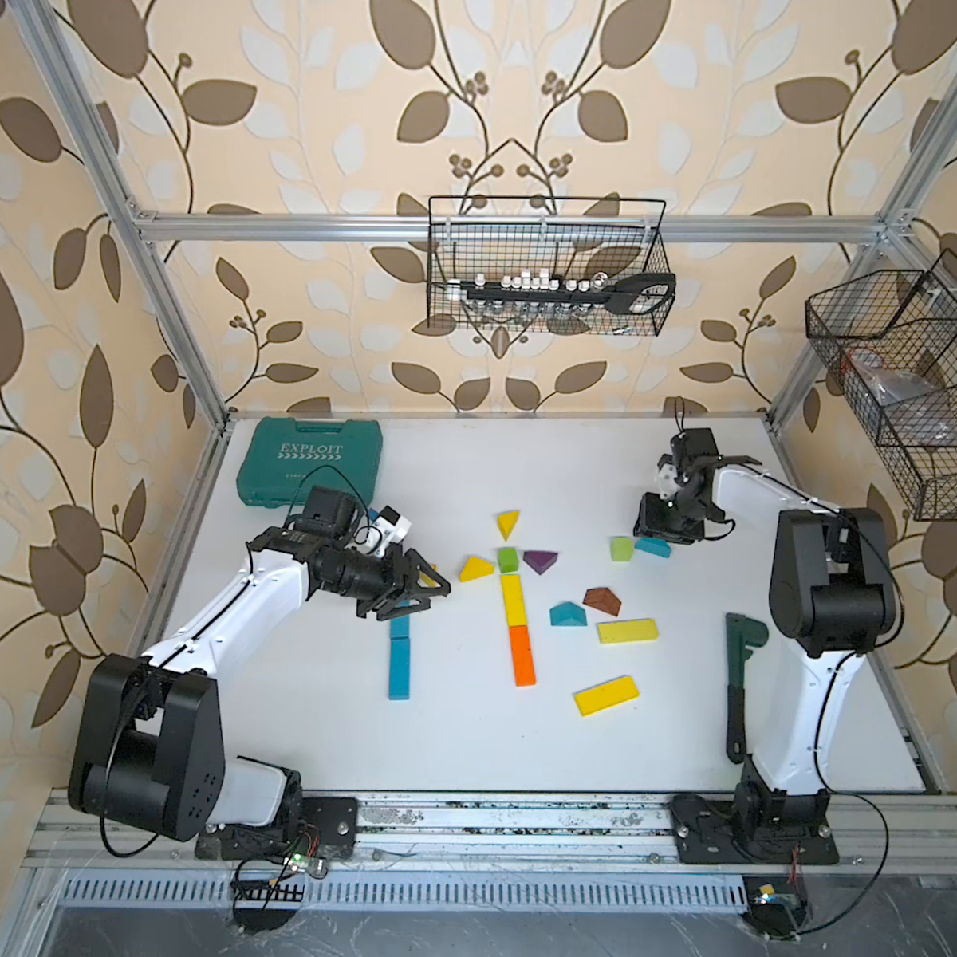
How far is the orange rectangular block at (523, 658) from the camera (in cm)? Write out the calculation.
Opposite edges: (518, 626), (528, 689)
True size ≈ 9.5 cm
Size in pixels = √((528 − 518)² + (689 − 626)²) = 64 px
Focal length ≈ 590 px
Depth = focal length × true size / size in pixels = 590 × 9.5 / 64 = 87.6 cm
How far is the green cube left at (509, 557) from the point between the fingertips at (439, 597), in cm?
22.9
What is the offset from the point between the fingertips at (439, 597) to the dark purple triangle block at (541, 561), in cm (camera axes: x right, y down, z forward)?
16.6, -2.4, 17.9
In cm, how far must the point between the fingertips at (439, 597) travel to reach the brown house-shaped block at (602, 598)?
29.7
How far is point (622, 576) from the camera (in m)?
1.018
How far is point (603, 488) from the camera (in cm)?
109.2
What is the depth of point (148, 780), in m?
0.431
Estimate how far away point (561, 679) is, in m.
0.878
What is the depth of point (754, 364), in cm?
116.2
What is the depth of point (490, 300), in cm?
89.3
